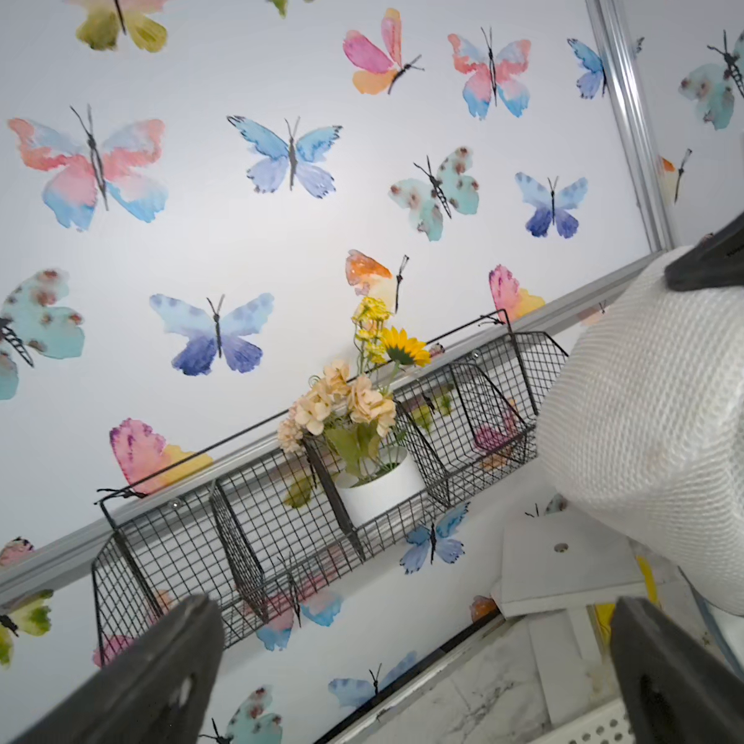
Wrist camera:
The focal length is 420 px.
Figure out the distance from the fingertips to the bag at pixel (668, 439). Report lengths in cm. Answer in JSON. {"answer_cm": 13}
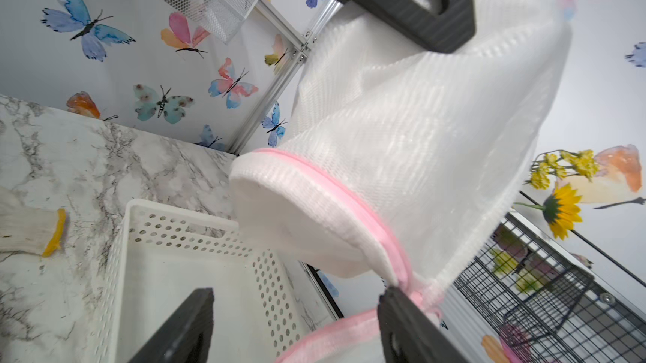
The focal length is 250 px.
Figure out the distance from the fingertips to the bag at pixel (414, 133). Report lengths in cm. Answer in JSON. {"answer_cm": 8}
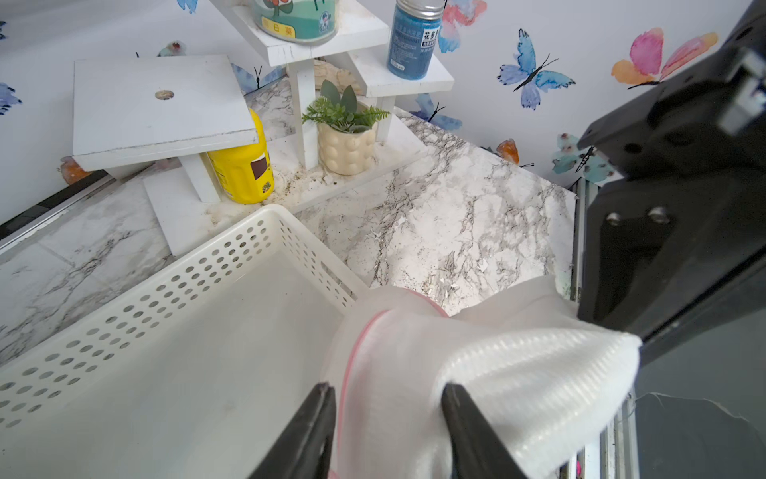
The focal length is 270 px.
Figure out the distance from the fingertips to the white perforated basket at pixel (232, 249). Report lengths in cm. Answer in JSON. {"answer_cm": 30}
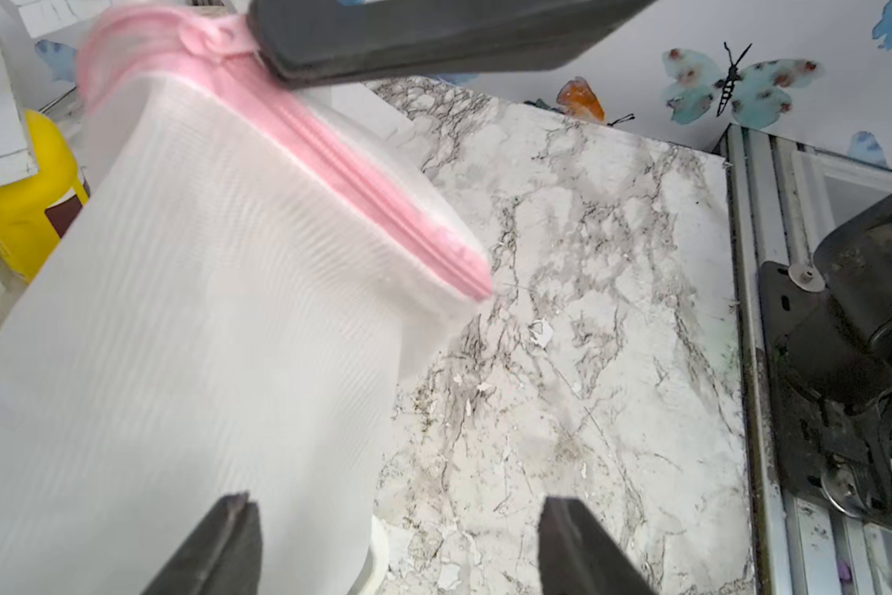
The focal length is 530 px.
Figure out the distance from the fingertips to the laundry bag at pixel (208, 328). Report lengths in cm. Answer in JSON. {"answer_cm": 5}
